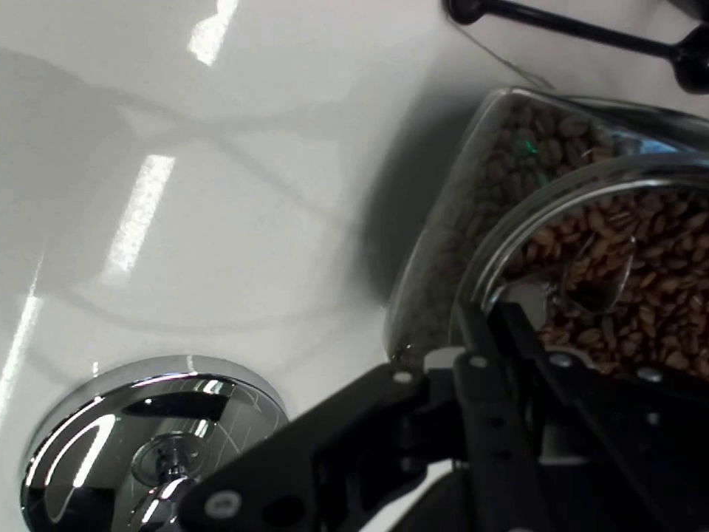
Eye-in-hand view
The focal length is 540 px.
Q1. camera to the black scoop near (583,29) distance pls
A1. approx. 27.1 centimeters

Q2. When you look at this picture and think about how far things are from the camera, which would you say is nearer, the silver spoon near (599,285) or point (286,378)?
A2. the silver spoon near (599,285)

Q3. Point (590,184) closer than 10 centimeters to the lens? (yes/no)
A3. no

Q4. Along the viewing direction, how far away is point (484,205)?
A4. approx. 19.5 centimeters

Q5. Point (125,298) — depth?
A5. approx. 25.3 centimeters

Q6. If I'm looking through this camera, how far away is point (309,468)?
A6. approx. 9.2 centimeters

